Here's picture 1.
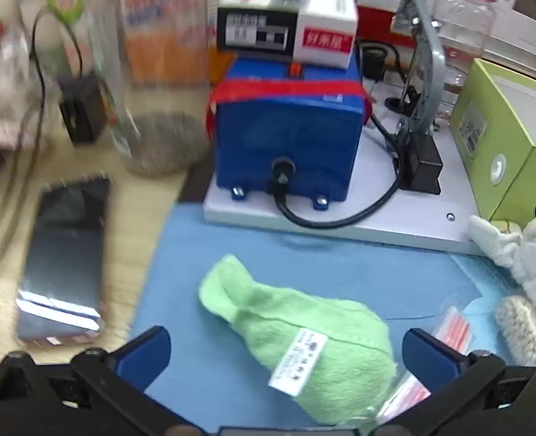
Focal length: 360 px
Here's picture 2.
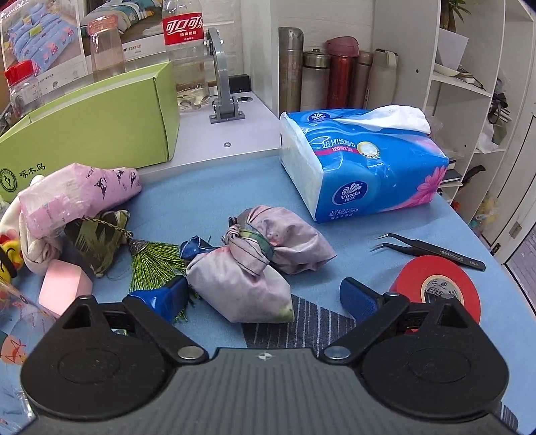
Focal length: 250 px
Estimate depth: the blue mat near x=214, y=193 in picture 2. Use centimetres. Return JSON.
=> {"answer_cm": 22.0}
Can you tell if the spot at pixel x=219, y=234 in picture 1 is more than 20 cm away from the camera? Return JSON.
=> {"answer": true}
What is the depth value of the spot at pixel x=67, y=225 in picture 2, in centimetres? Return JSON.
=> {"answer_cm": 13.0}
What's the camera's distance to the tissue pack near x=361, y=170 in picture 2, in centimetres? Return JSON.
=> {"answer_cm": 15.7}
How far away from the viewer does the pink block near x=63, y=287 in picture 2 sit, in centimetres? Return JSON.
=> {"answer_cm": 12.8}
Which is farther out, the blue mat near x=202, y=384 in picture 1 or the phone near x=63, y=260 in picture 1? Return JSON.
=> {"answer": "phone"}
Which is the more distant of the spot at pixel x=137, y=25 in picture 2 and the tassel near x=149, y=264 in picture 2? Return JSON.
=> {"answer": "spot at pixel x=137, y=25 in picture 2"}
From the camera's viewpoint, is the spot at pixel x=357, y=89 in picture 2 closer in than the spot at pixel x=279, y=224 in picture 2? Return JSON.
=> {"answer": false}
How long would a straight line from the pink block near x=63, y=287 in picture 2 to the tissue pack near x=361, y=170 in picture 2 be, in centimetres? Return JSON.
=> {"answer_cm": 22.2}
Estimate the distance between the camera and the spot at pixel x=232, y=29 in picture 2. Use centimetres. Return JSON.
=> {"answer_cm": 39.3}
